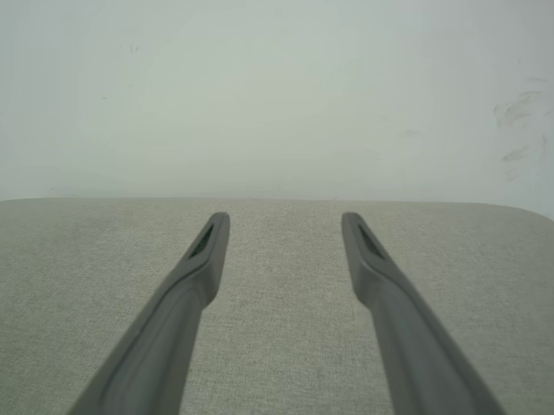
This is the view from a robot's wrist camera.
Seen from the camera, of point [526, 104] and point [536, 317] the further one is point [526, 104].
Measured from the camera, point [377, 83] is 0.520 m away.
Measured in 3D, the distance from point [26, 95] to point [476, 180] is 1.041 m.
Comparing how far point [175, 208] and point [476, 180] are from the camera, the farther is point [476, 180].
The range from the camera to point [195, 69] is 0.559 m.
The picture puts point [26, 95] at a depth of 0.649 m.
